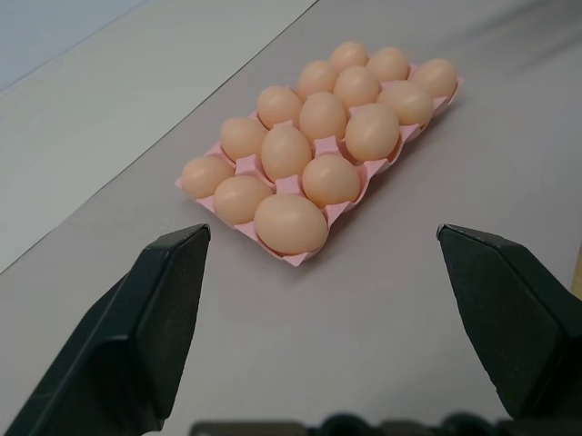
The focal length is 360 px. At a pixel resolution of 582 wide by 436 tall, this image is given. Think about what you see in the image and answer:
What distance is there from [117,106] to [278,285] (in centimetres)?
35.2

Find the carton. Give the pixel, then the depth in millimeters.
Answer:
(281,184), 259 millimeters

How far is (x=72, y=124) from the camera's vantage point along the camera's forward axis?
449 millimetres

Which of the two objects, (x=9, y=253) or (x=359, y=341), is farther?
(x=9, y=253)

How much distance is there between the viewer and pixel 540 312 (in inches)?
2.50

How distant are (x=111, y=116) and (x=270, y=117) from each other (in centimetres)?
24.6

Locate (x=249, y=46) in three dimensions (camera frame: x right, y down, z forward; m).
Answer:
(-0.055, -0.232, 0.477)

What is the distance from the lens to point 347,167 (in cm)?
24.5

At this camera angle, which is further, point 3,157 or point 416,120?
point 3,157

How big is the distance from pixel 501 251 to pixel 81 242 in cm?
32.3

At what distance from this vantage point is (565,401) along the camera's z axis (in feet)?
0.199

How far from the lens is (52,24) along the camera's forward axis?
0.599 m

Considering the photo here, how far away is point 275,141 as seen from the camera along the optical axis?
267 mm

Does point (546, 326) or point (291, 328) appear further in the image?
point (291, 328)

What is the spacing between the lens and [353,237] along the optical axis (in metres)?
0.259

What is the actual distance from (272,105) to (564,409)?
0.284 m

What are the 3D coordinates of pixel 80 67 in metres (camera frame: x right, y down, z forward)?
(-0.334, -0.242, 0.563)

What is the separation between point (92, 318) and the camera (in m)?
0.063
